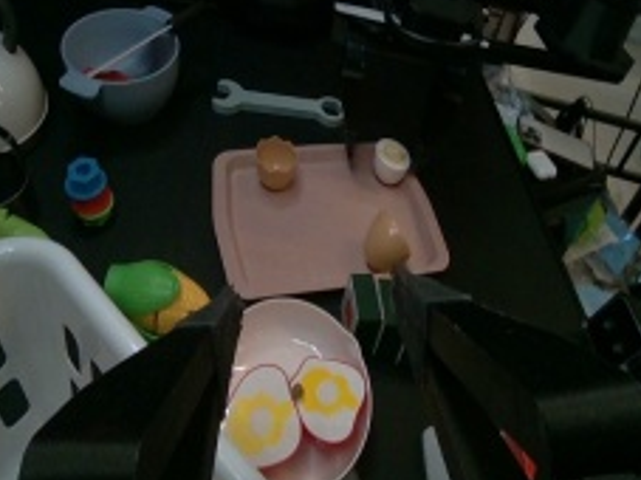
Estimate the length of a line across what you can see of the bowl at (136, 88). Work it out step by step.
Actual span ~ 12.0 cm
Opposite edges: (120, 9), (120, 122)
Apparent span = 122 - 9 = 113 px
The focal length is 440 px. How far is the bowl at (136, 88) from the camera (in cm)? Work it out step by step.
Distance = focal length * actual span / apparent span = 440 * 12.0 / 113 = 46.7 cm
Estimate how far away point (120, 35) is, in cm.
52.1
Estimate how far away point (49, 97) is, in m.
0.50
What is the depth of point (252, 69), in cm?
58.2
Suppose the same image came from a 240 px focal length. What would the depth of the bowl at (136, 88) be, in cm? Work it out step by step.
Distance = focal length * actual span / apparent span = 240 * 12.0 / 113 = 25.5 cm
